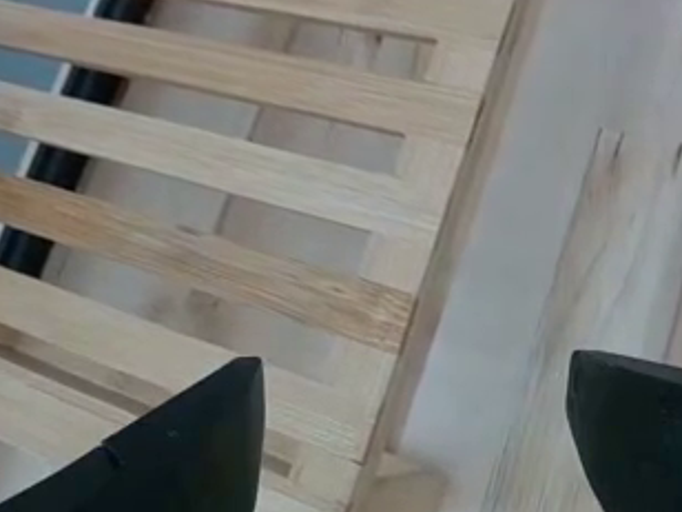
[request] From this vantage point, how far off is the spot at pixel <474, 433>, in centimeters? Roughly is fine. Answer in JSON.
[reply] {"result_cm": 33}
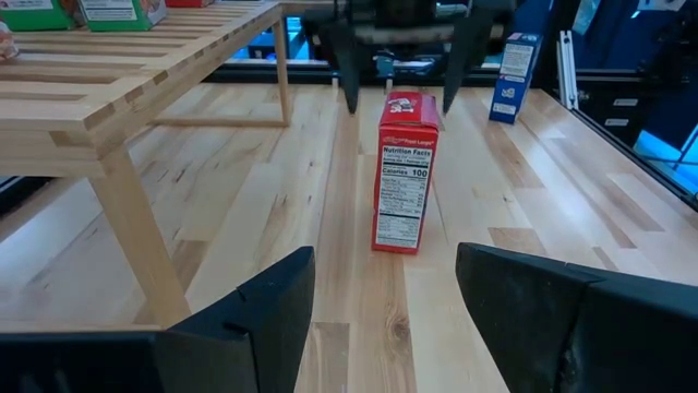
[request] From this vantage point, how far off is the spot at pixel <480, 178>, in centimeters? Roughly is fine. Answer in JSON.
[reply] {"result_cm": 46}
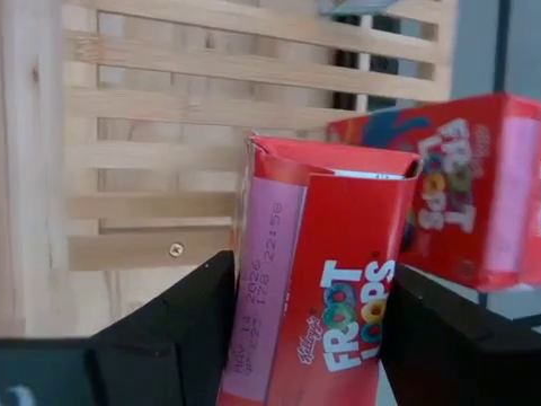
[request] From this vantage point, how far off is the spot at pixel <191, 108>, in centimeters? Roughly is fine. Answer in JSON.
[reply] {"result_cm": 21}
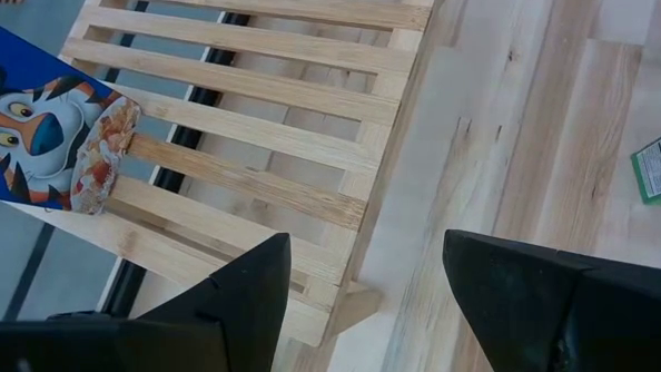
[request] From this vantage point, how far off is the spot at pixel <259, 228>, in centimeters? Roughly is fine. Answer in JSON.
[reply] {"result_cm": 19}
